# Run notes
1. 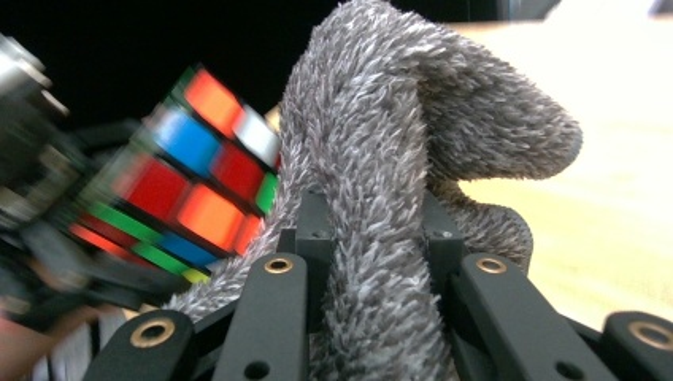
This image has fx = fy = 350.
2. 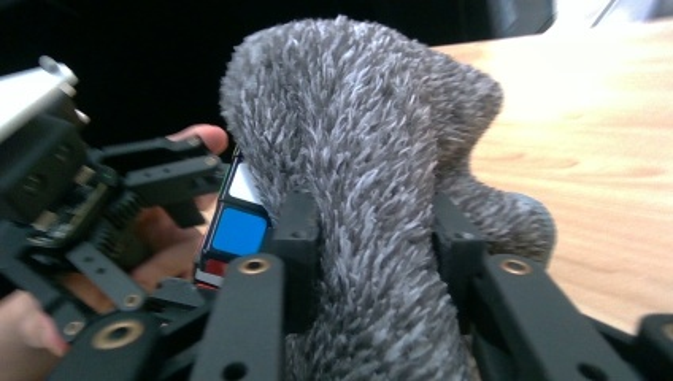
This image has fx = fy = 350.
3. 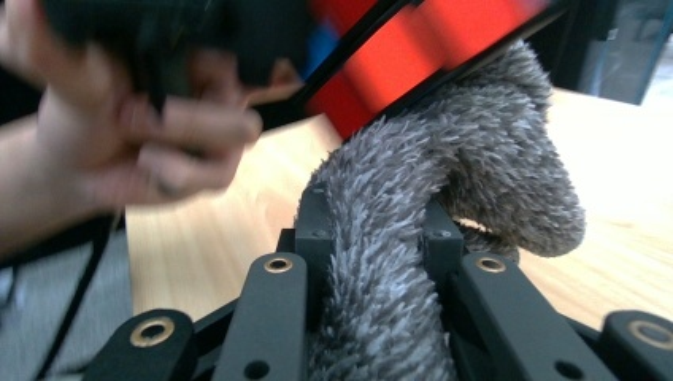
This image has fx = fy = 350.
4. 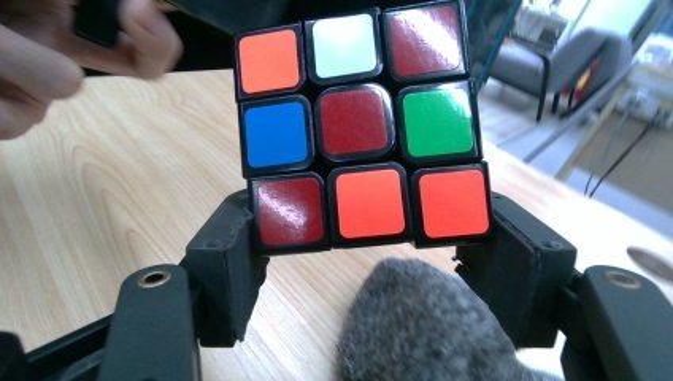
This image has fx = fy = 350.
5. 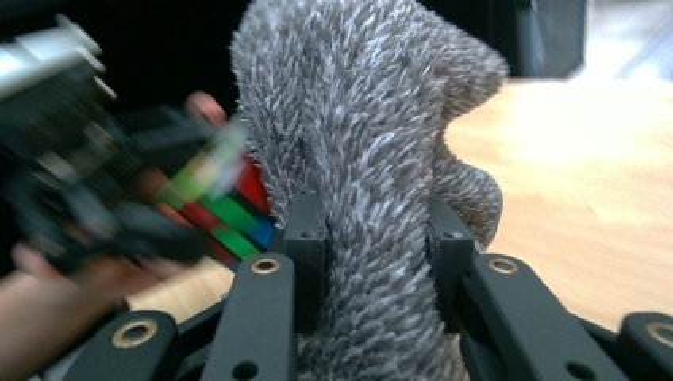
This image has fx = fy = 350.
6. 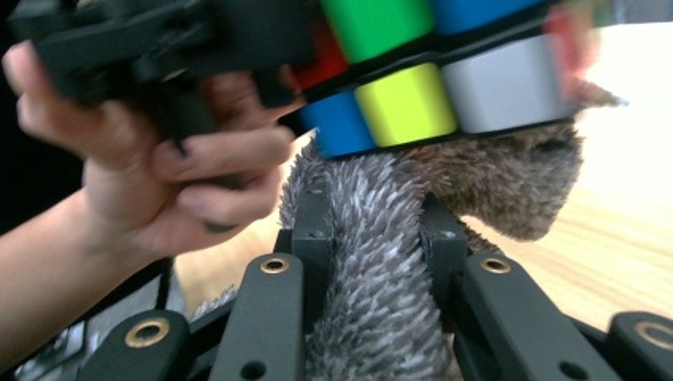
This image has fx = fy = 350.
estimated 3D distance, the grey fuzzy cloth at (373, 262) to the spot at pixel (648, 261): 0.202 metres.
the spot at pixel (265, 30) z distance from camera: 0.069 metres.
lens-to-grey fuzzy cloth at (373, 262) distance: 0.076 metres.
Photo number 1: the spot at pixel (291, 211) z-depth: 0.093 metres.
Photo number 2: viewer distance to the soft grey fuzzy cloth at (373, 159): 0.084 metres.
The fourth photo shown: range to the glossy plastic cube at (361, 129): 0.081 metres.
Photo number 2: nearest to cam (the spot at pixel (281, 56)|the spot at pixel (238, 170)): The spot at pixel (281, 56).
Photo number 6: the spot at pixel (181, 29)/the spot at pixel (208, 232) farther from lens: The spot at pixel (208, 232).
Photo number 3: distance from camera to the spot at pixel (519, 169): 0.084 metres.
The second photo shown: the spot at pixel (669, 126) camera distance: 0.266 metres.
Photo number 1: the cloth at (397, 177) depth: 0.076 metres.
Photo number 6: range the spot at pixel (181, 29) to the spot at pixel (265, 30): 0.023 metres.
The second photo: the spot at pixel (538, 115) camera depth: 0.339 metres.
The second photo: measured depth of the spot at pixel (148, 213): 0.208 metres.
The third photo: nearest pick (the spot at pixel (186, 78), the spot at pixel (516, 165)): The spot at pixel (516, 165).
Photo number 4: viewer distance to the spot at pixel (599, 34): 2.737 metres.
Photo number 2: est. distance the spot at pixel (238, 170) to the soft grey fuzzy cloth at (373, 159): 0.076 metres.
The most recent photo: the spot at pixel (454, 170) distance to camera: 0.094 metres.
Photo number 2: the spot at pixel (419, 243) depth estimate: 0.079 metres.
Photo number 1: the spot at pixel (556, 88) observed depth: 0.359 metres.
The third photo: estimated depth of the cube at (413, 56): 0.075 metres.
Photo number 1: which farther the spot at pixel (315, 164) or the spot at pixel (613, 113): The spot at pixel (613, 113).
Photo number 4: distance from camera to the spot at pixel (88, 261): 0.208 metres.
